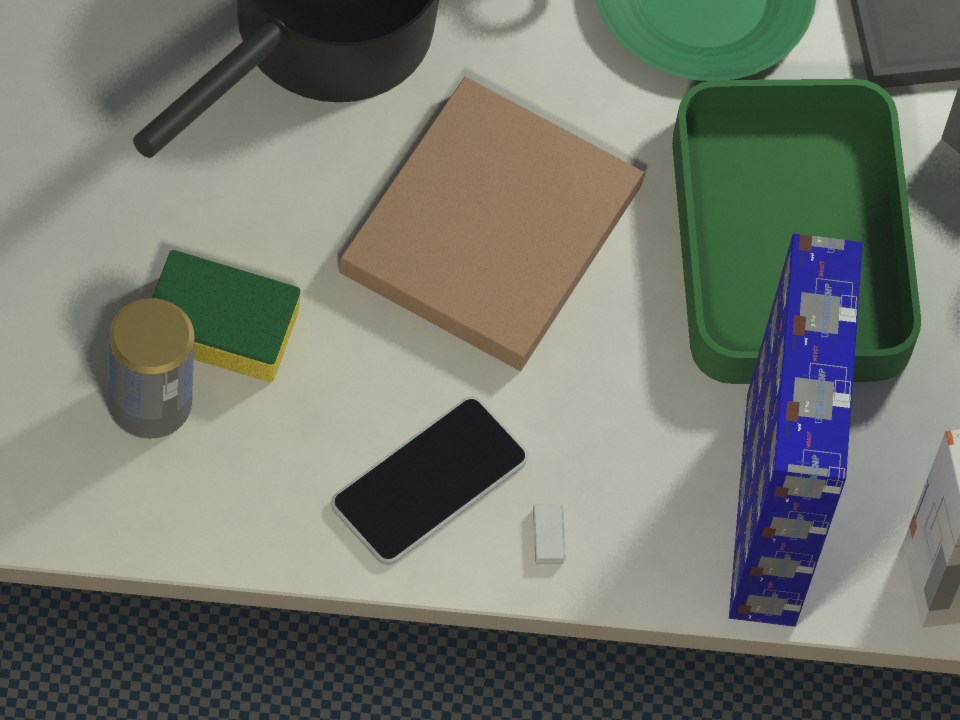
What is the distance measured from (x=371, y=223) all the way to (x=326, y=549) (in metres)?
0.282

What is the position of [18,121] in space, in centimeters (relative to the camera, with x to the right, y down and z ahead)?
(-37.9, -19.6, 363.2)

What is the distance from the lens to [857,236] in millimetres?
3638

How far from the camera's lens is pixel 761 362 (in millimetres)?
3465

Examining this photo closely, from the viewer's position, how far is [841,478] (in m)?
3.236

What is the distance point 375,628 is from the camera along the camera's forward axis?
415.0 centimetres

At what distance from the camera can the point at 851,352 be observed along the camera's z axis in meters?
3.282

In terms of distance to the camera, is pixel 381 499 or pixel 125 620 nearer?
pixel 381 499

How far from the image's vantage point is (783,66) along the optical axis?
12.172 feet

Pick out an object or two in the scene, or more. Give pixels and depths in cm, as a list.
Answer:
- sponge [231, 313]: 352.3 cm
- phone [429, 481]: 350.2 cm

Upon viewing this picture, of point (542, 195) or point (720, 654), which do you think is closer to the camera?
point (542, 195)

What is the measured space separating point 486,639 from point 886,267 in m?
0.706

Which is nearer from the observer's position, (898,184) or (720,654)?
(898,184)

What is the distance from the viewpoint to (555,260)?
3580 millimetres

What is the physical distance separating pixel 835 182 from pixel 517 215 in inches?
10.73

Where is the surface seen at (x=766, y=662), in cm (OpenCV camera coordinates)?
(27.0, 28.5, 416.3)

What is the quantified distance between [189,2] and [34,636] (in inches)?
28.38

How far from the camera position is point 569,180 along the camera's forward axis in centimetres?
361.5
